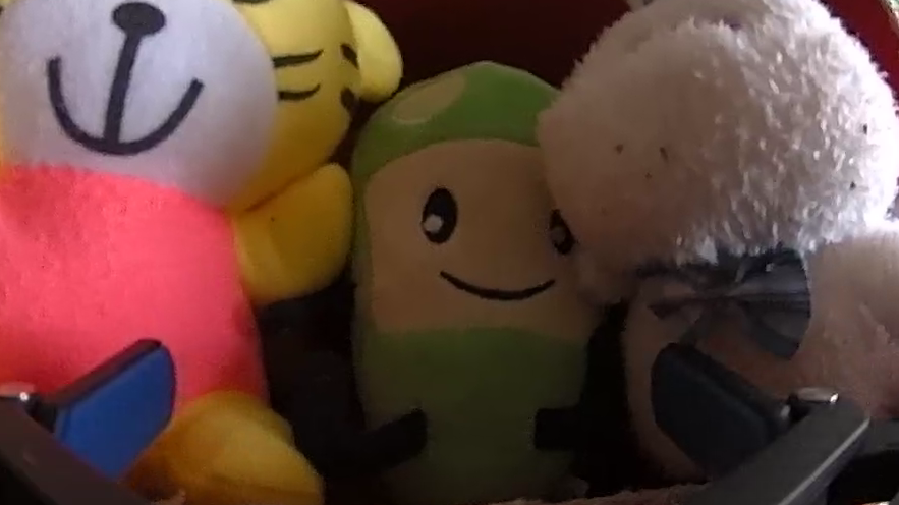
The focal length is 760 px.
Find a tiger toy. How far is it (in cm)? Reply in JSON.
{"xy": [114, 120], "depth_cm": 16.6}
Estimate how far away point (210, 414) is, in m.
0.16
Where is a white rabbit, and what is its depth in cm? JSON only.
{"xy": [735, 141], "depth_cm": 13.7}
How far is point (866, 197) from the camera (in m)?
0.14
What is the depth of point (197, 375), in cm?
16.5
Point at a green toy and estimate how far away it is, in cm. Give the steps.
Location: (470, 263)
Edge pixels: (354, 284), (579, 288)
Size in pixels = √((579 - 354)² + (288 - 284)²) = 225 px
Physical size ≈ 5.8 cm
Distance from the camera = focal length × physical size / size in pixels = 760 × 5.8 / 225 = 19.6 cm
